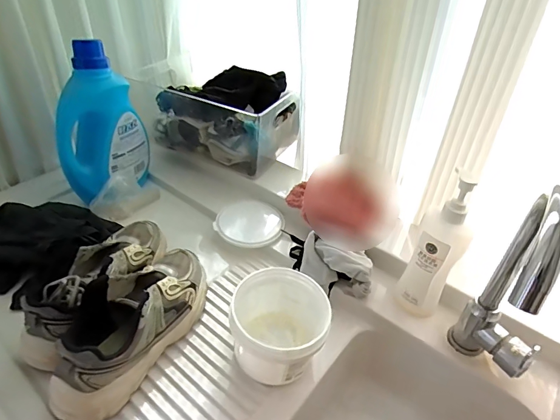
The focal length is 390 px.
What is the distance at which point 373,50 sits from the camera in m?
0.560

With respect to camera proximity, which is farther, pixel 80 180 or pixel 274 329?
pixel 80 180

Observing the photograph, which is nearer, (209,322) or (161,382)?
(161,382)

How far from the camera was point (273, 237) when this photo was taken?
0.694 metres

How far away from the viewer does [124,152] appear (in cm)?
74.1

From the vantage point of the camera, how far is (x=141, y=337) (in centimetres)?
45.1

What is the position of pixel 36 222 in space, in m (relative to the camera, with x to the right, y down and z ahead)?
(-0.405, 0.021, 0.643)

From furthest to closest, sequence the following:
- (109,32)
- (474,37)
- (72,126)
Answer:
(109,32)
(72,126)
(474,37)

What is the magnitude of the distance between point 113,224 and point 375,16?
21.70 inches

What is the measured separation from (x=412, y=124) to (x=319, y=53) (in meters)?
0.213

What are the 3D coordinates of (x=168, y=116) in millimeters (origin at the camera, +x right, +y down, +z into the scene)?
(-235, -198, 820)

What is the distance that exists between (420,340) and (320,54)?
49.4 cm

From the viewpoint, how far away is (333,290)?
61.3cm

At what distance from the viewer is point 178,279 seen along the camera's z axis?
1.795ft

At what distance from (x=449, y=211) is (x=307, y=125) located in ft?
1.158

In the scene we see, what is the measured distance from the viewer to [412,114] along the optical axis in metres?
0.579

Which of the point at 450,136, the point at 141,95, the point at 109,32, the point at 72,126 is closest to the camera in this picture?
the point at 450,136

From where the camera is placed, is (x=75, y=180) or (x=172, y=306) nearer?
(x=172, y=306)

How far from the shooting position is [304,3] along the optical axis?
61.9cm

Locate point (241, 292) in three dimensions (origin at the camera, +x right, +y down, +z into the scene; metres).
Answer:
(-0.051, 0.107, 0.505)

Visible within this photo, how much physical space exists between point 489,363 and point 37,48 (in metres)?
0.902

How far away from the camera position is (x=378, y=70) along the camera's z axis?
1.908ft

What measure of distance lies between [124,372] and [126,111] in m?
0.487
